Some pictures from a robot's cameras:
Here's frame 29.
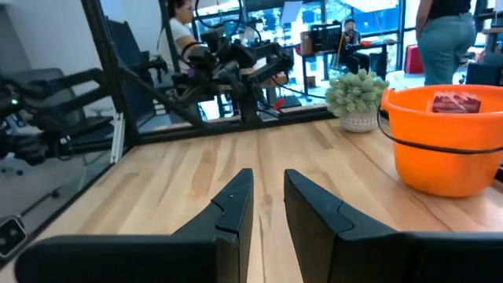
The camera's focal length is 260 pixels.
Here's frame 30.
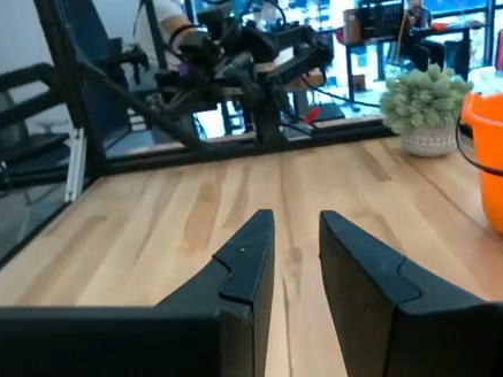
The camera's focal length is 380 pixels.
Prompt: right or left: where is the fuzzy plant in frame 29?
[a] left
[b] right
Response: b

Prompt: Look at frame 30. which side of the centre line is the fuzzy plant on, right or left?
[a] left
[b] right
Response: b

